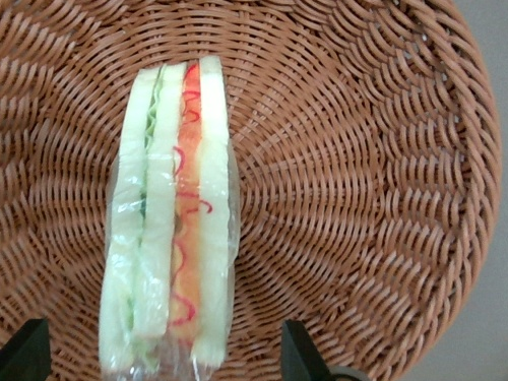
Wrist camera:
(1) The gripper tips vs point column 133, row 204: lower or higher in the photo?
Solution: Lower
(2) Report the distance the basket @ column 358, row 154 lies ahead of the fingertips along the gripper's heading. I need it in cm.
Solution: ~7.7 cm
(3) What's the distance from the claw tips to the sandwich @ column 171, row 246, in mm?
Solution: ~37 mm
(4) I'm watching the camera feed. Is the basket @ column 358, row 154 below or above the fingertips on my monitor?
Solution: Above
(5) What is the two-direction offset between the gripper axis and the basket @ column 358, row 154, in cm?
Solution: Right 10.6 cm / up 6.7 cm
